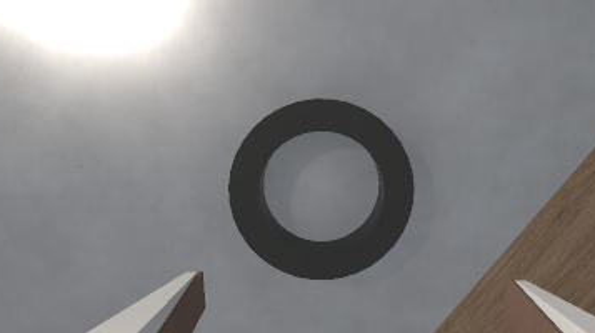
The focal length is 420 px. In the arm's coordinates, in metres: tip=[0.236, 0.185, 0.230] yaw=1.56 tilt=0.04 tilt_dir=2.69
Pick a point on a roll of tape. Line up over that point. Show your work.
Roll of tape: pixel (295, 247)
Where the gripper would land: (335, 187)
Gap right in the image ~ -0.025 m
Gap up in the image ~ -0.034 m
Image right, in the arm's axes = (cos(yaw), sin(yaw)) = (cos(1.56), sin(1.56)) = (0.011, 1.000)
Image up, in the arm's axes = (-sin(yaw), cos(yaw)) = (-1.000, 0.011)
Move = gap right * image right + gap up * image up = -0.025 * (0.011, 1.000) + (-0.034) * (-1.000, 0.011) = (0.034, -0.025) m
New position = tip + move = (0.236, 0.185) + (0.034, -0.025) = (0.270, 0.160) m
Length of the move = sqrt(0.034**2 + (-0.025)**2) = 0.042 m
Lined up to begin with (within 0.02 m)? 0.042 >= 0.02, so no
